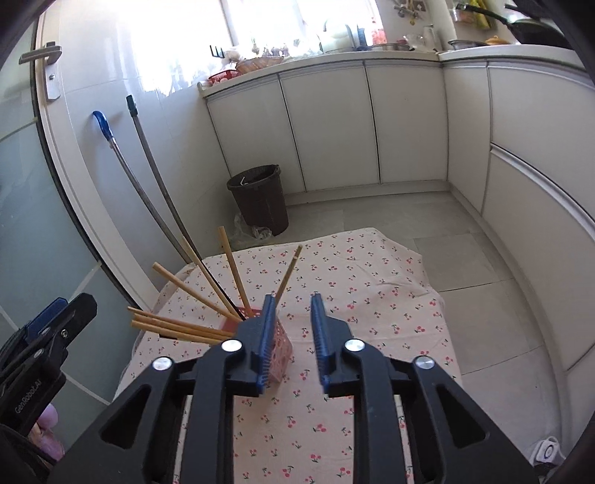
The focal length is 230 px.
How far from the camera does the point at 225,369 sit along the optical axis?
0.068m

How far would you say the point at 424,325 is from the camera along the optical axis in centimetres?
31.4

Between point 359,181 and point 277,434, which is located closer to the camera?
point 277,434

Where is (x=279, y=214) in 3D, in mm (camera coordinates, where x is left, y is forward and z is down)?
(67, 1063, -145)

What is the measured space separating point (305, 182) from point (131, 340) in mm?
1062

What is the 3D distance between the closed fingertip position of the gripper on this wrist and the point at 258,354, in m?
0.053

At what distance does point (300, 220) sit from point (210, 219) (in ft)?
1.494

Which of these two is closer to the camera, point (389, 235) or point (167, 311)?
point (167, 311)

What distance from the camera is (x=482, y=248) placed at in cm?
70.3

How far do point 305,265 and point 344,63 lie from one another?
92.7 cm

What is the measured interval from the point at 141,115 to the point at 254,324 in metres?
0.854

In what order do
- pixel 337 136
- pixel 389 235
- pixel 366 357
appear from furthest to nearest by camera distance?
pixel 337 136 → pixel 389 235 → pixel 366 357

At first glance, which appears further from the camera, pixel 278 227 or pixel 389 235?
pixel 278 227

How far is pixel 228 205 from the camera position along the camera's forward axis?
116.7cm

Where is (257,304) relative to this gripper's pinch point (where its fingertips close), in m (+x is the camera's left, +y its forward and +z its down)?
(0.071, 0.298, 0.076)

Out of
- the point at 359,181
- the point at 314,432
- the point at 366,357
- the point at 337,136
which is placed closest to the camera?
the point at 366,357

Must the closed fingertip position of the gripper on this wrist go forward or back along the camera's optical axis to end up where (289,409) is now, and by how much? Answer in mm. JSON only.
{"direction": "forward", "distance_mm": 133}

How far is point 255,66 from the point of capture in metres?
0.896

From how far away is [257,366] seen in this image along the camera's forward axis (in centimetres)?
7.5

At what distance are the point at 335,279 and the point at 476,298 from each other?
540mm

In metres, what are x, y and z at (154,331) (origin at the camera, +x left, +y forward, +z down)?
(0.152, 0.206, 0.095)

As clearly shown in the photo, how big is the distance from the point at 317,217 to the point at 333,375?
1116 millimetres

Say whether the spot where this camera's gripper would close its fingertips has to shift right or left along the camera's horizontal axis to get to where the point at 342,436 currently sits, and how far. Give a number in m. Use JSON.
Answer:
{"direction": "right", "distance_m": 0.062}

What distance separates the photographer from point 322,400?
26.5 cm

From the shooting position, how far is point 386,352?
298 millimetres

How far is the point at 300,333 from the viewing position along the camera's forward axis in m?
0.366

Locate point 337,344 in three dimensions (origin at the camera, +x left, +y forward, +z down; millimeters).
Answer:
(-17, 82, 38)
